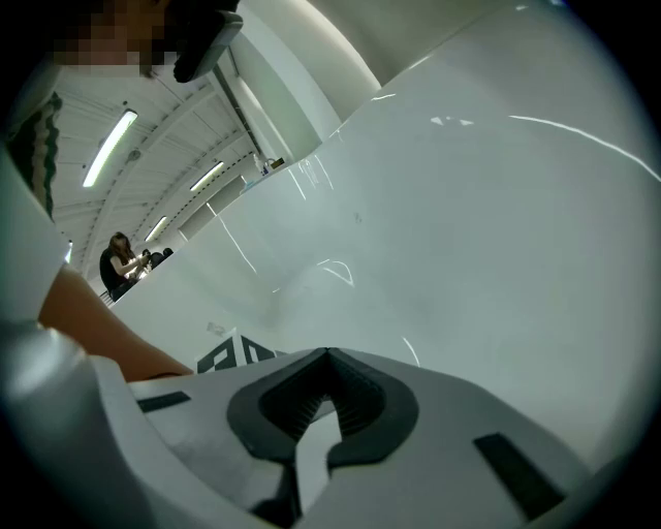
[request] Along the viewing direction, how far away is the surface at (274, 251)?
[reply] 28.5 inches
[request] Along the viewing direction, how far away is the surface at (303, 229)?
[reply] 27.8 inches
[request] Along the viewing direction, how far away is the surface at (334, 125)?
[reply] 13.9 inches
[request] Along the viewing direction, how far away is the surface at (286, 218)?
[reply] 27.5 inches
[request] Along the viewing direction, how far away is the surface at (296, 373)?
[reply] 2.9 inches
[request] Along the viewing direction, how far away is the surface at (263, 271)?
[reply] 28.3 inches
